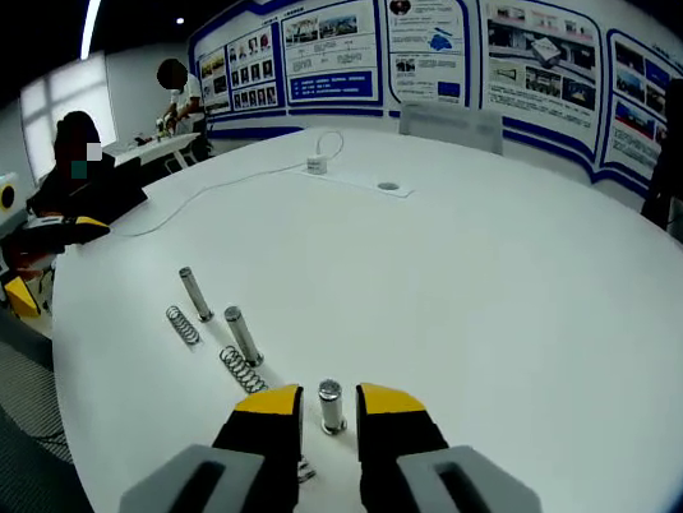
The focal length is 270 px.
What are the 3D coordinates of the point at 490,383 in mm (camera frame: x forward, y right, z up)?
(168, 117, -98)

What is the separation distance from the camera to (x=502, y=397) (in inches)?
6.16

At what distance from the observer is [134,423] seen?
13.4 cm

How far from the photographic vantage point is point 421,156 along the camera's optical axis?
27.17 inches

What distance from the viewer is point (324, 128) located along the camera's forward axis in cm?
115.6

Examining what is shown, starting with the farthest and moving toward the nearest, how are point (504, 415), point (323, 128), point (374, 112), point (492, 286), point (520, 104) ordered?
point (374, 112) → point (520, 104) → point (323, 128) → point (492, 286) → point (504, 415)

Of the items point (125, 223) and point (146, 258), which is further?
point (125, 223)

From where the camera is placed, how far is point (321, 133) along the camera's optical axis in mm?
1043

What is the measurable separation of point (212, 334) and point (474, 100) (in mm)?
2141

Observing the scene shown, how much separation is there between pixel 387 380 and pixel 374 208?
0.288 meters

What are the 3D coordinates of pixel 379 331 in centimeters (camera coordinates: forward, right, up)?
(22.1, 3.3, -6.3)

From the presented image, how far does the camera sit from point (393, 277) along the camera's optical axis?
27.8cm

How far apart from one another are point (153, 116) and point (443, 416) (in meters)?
4.876

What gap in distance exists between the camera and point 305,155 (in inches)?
28.54

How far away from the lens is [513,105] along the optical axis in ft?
4.608

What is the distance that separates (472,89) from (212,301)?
2.120m

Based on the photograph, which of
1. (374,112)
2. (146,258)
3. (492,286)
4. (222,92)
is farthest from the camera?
(222,92)

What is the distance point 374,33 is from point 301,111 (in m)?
1.201

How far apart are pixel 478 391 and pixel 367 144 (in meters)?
0.798

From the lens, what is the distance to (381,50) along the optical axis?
5.714ft

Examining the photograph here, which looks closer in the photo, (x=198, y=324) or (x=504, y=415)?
(x=504, y=415)

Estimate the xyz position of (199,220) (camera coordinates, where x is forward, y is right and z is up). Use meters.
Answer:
(0.417, -0.245, 0.064)

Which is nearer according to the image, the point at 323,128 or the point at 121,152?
the point at 323,128
